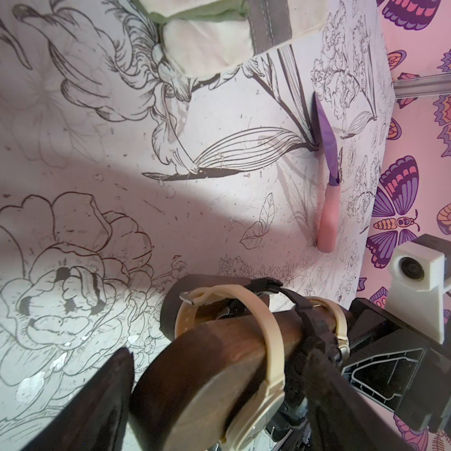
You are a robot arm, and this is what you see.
What distance along the pointing axis separates the jaws from the purple-bladed knife seen at (328, 140) in inches? Reply in plain English.
Answer: 10.1 in ahead.
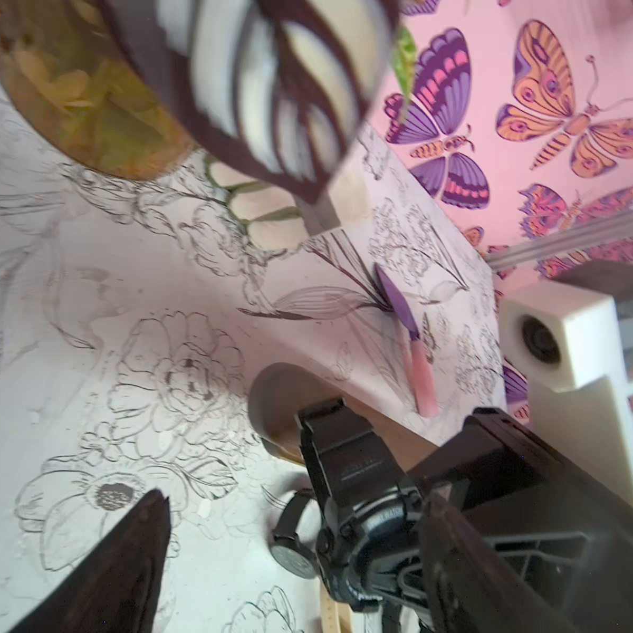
What distance along the pointing axis separates the jaws from the black watch seen at (290, 552) in inches? Reply in plain English.
Answer: 4.0 in ahead.
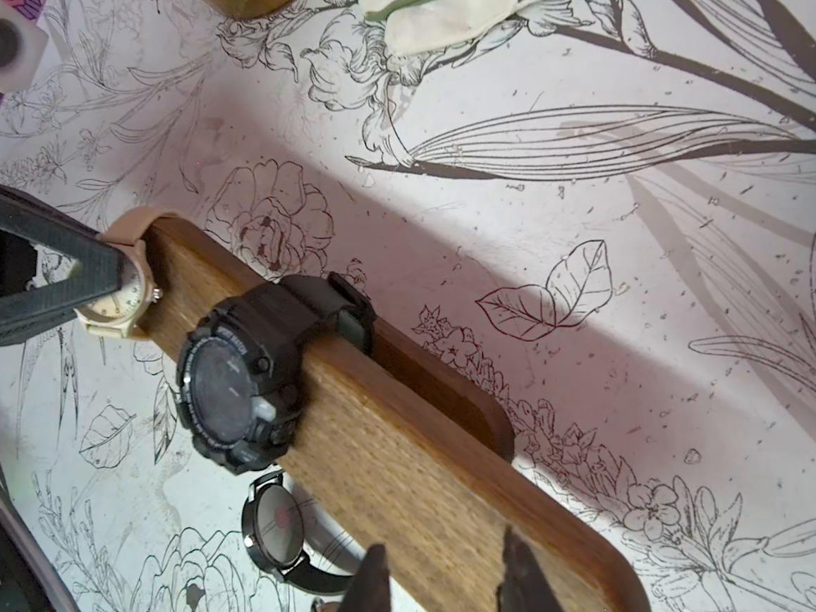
What distance along the pointing axis separates the jaws from the beige watch seen at (111, 316) in inches? Reply in plain English.
Answer: 4.3 in ahead.
